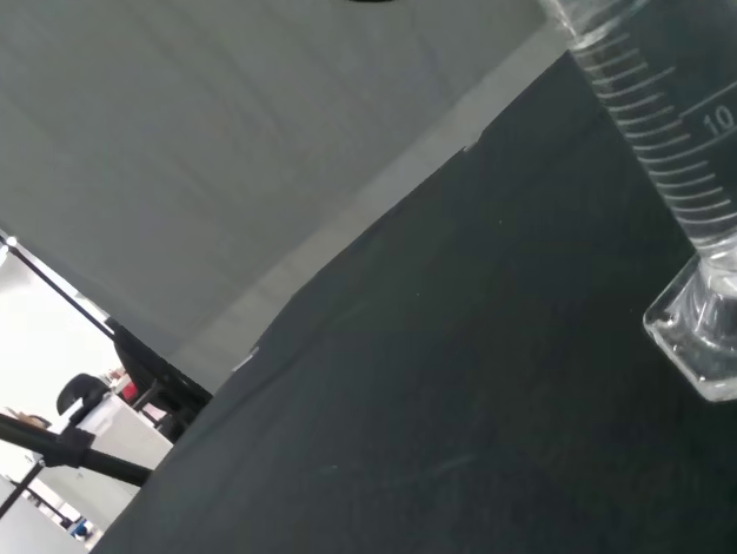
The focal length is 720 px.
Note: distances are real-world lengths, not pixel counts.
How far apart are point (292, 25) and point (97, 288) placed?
85.1 centimetres

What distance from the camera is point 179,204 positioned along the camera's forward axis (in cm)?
165.9

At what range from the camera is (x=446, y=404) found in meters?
0.259

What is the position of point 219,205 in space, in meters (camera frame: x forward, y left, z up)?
(1.641, 0.339, 0.163)

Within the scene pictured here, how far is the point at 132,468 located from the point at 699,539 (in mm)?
673

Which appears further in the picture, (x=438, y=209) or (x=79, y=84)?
(x=79, y=84)

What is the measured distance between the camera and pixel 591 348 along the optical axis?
0.686 ft

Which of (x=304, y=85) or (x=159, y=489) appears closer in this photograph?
(x=159, y=489)

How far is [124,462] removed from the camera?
72.0 centimetres

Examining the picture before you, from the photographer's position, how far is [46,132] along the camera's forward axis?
1.649 m

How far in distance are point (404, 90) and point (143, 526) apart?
1091mm

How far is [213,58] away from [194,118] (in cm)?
14.0

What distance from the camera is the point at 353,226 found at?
5.264 ft

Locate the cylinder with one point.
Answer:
(668, 145)

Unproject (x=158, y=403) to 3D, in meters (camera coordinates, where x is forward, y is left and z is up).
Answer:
(3.470, 1.008, -0.609)

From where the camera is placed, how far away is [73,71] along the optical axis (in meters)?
1.563

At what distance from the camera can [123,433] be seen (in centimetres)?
258.4

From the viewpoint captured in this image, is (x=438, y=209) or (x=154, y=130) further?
(x=154, y=130)
